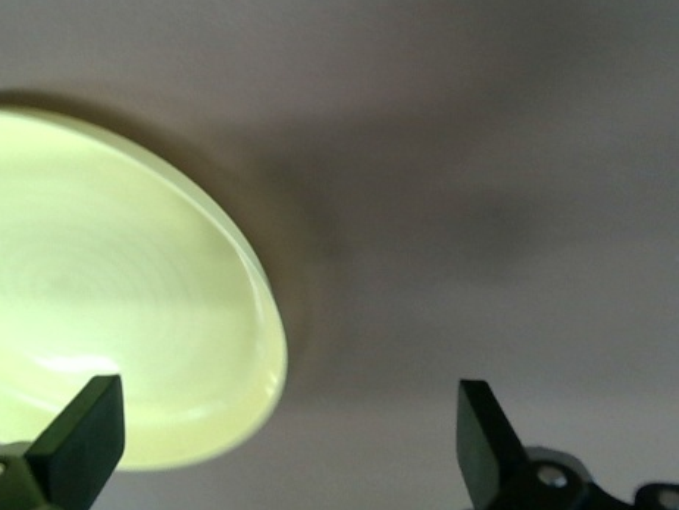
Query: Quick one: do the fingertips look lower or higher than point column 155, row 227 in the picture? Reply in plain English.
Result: The fingertips are lower in the picture.
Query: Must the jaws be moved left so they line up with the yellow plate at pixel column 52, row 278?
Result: yes
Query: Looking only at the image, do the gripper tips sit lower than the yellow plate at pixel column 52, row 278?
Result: Yes.
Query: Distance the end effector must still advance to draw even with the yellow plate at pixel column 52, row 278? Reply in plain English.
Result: Along the tool axis, the yellow plate at pixel column 52, row 278 sits beyond the tool tip by 0.066 metres.
